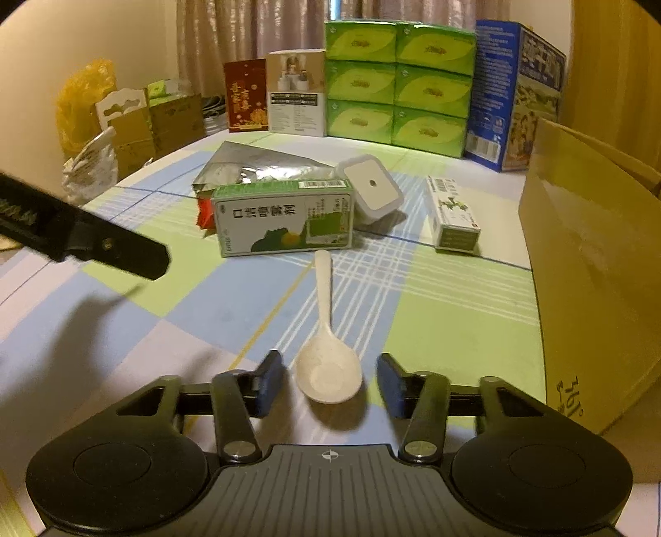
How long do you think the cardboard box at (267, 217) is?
~110 mm.
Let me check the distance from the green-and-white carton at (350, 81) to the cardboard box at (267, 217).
~392 mm.
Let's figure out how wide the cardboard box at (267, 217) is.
~57 mm.
